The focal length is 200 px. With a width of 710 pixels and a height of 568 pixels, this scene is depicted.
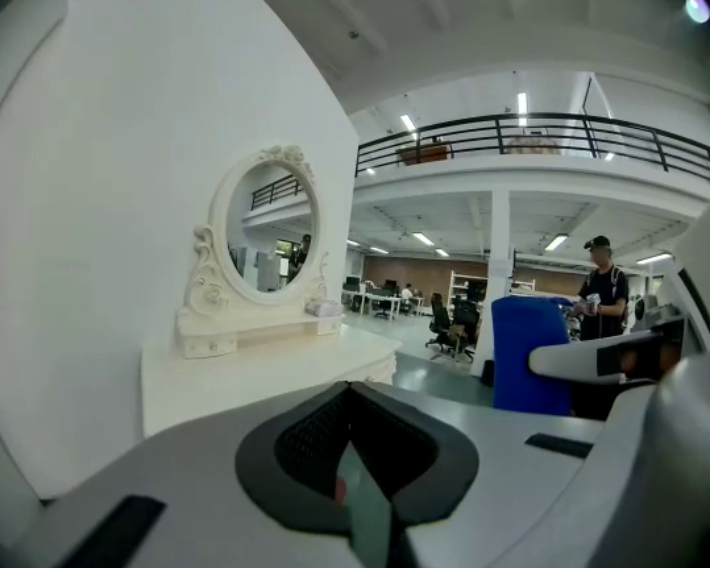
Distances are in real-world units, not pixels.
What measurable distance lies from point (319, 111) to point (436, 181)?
2.123 metres

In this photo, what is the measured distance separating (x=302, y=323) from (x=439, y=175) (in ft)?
8.797

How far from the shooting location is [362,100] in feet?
10.188

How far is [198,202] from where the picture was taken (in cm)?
50.8

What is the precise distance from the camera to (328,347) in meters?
0.765

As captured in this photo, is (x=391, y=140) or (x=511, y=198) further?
(x=391, y=140)

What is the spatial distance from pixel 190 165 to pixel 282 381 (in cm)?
71.7

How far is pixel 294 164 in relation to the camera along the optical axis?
762 mm

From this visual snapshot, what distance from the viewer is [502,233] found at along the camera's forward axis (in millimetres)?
1932

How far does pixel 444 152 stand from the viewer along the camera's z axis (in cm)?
251.9

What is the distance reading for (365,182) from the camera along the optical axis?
3077 millimetres

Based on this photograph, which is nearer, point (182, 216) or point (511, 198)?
point (182, 216)

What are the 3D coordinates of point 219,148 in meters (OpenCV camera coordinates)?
(-0.462, -0.469, 0.518)

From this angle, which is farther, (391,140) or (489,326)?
(391,140)

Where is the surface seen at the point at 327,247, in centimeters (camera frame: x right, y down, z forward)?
(-14.4, -19.4, 101.8)

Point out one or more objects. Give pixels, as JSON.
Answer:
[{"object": "mirror", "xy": [264, 233]}]

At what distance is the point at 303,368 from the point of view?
560mm

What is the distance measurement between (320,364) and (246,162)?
2.490ft
